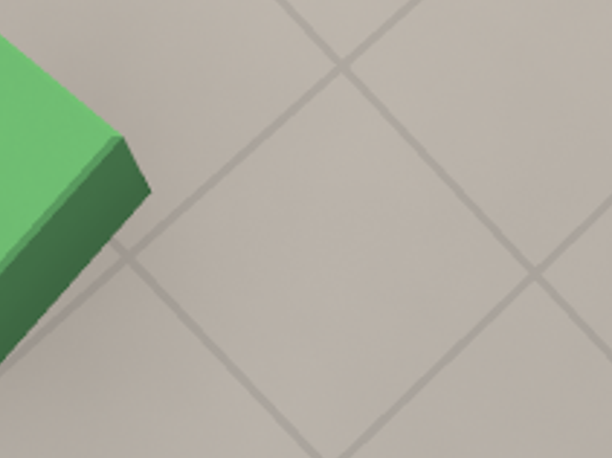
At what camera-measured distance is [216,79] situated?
18.9cm

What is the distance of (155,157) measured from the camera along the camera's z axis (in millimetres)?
186

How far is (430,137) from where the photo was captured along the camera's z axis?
18.9 cm

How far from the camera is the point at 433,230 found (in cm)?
18.7

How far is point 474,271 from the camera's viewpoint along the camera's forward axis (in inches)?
7.32
